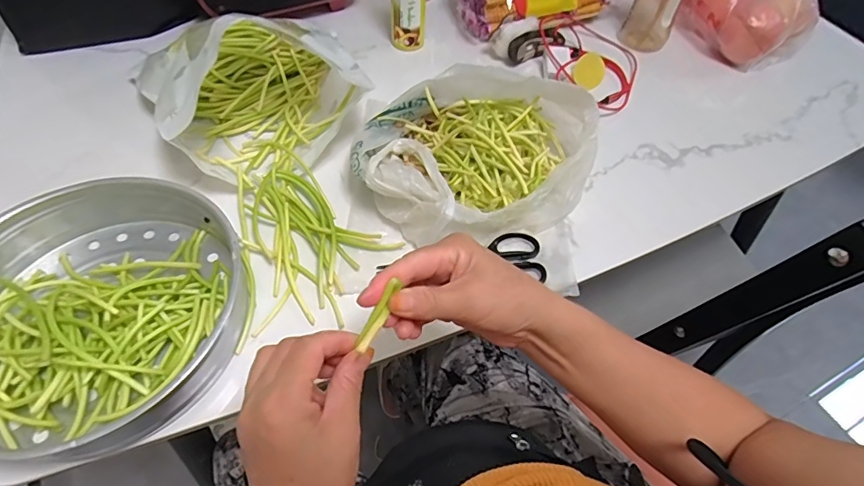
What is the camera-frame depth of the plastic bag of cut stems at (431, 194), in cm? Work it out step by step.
Opposite edges: (350, 155), (596, 155)
Real size parallel to the image plane ≈ 28.3 cm
Apparent size = 596 - 350 = 246 px
Focal length ≈ 460 px
Depth = focal length · real size / apparent size = 460 · 28.3 / 246 = 52.9 cm
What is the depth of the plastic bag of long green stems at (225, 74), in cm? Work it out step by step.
Opposite edges: (135, 83), (372, 85)
Real size parallel to the image plane ≈ 28.8 cm
Apparent size = √((372 - 135)² + (85 - 83)²) = 237 px
Depth = focal length · real size / apparent size = 460 · 28.8 / 237 = 55.9 cm
